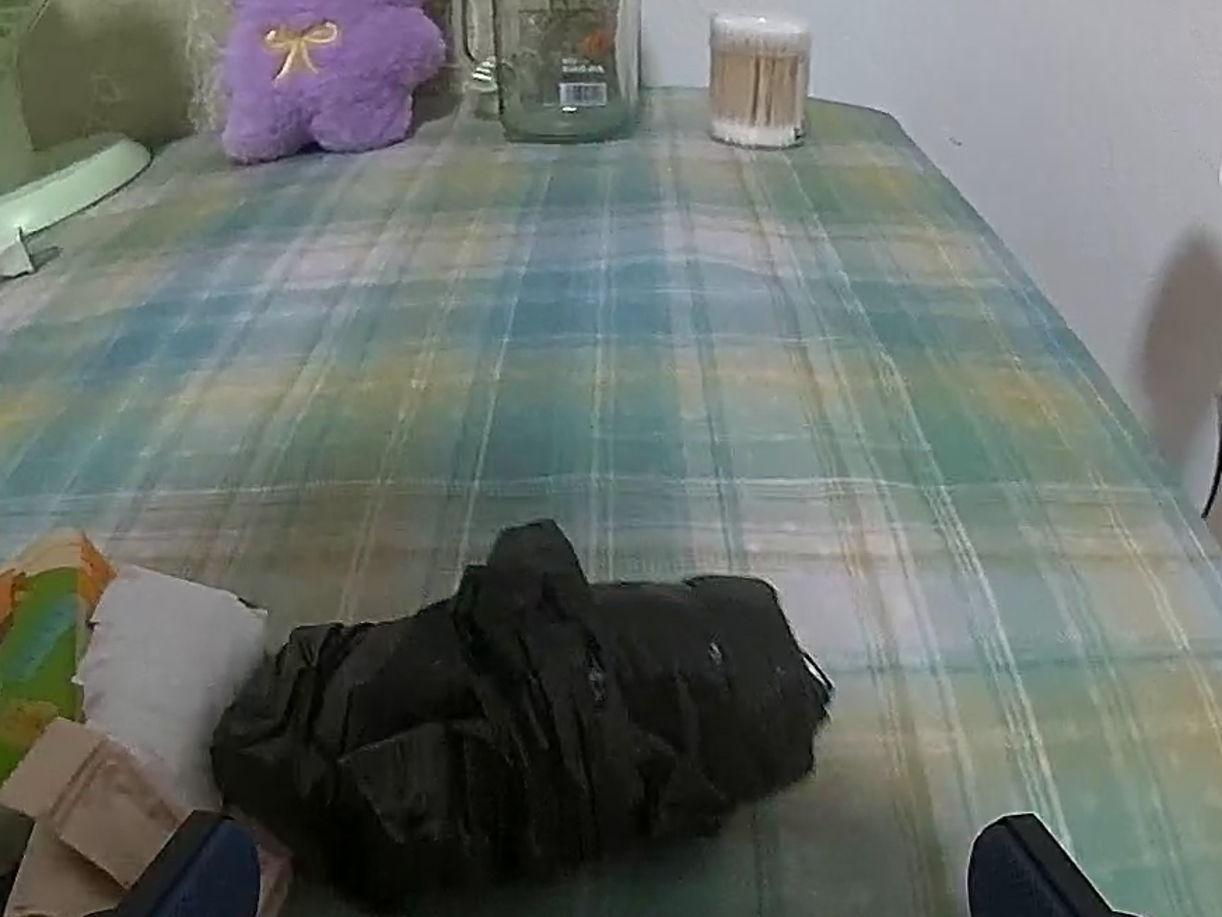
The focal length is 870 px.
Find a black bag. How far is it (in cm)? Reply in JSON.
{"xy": [536, 720], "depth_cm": 12.7}
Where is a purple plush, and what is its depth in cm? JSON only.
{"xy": [326, 6], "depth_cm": 38.2}
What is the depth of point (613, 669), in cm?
13.2
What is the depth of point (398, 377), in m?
0.256
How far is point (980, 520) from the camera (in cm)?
20.5
